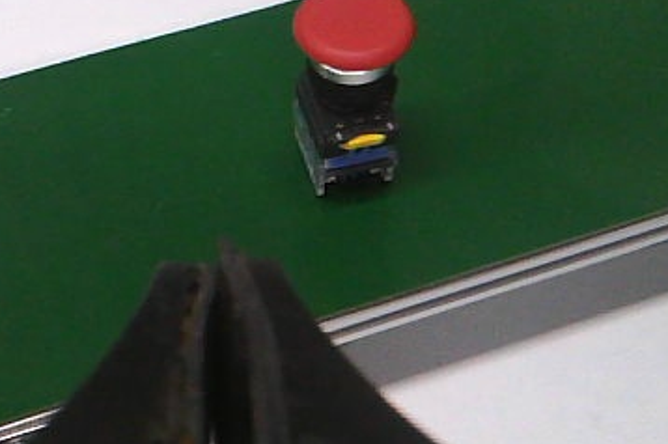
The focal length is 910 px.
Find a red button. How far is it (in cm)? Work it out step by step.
Location: (351, 27)
Opposite edges: (293, 26), (415, 26)
Apparent size = 415 - 293 = 122 px
Physical size ~ 3.7 cm
Distance = focal length * physical size / apparent size = 910 * 3.7 / 122 = 27.6 cm
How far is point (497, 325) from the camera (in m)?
0.37
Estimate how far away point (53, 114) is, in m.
0.37
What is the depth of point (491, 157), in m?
0.34
